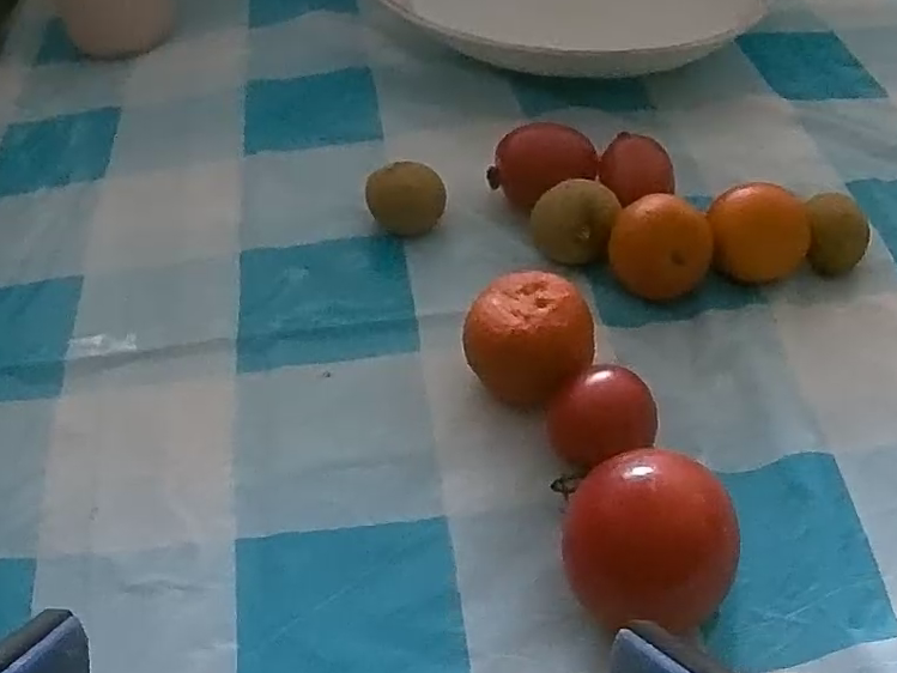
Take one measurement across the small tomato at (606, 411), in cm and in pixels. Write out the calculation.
Physical size: about 2.9 cm
Endpoints: (547, 441), (649, 391)
Apparent size = sqrt((649 - 547)^2 + (441 - 391)^2) = 114 px
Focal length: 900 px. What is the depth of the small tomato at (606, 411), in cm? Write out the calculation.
Depth = focal length * physical size / apparent size = 900 * 2.9 / 114 = 22.9 cm
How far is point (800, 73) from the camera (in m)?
0.332
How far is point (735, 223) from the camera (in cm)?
25.0
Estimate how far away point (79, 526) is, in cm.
24.0
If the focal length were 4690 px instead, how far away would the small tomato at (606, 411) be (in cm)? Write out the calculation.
Depth = focal length * physical size / apparent size = 4690 * 2.9 / 114 = 119.3 cm
